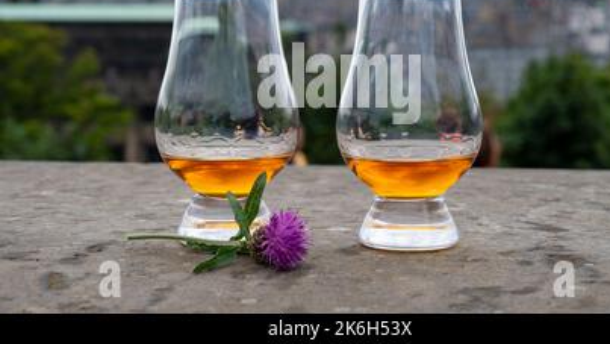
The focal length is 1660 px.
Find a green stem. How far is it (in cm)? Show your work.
Pixel: (183, 240)
Endpoints: (127, 235), (239, 244)
Apparent span = sqrt((239 - 127)^2 + (244 - 235)^2) = 112 px
Real span: about 4.9 cm
Distance from the camera = focal length * real span / apparent span = 1660 * 4.9 / 112 = 72.6 cm
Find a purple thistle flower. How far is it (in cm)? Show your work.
Pixel: (282, 241)
Endpoints: (264, 262), (300, 217)
Apparent span = sqrt((300 - 264)^2 + (262 - 217)^2) = 58 px
Real span: about 2.5 cm
Distance from the camera = focal length * real span / apparent span = 1660 * 2.5 / 58 = 71.6 cm
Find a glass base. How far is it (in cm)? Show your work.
Pixel: (409, 225)
Endpoints: (362, 225), (456, 226)
Apparent span = sqrt((456 - 362)^2 + (226 - 225)^2) = 94 px
Real span: about 4.2 cm
Distance from the camera = focal length * real span / apparent span = 1660 * 4.2 / 94 = 74.2 cm
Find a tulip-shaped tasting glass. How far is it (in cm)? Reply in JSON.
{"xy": [409, 115], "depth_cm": 72.1}
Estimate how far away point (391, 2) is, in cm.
72.6
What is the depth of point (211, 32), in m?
0.749
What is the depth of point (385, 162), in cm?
72.0
